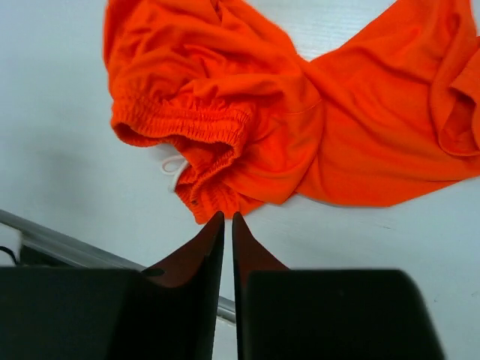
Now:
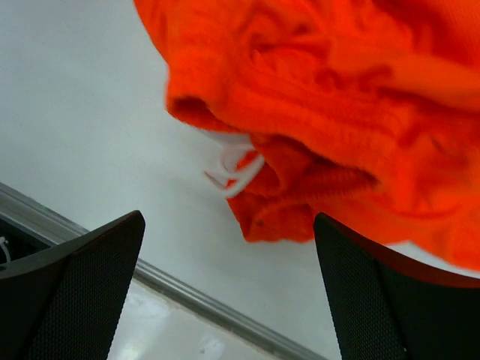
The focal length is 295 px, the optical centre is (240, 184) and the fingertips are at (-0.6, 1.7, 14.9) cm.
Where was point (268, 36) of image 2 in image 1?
[167, 90]
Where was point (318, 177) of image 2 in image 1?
[217, 161]
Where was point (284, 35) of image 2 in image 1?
[177, 87]
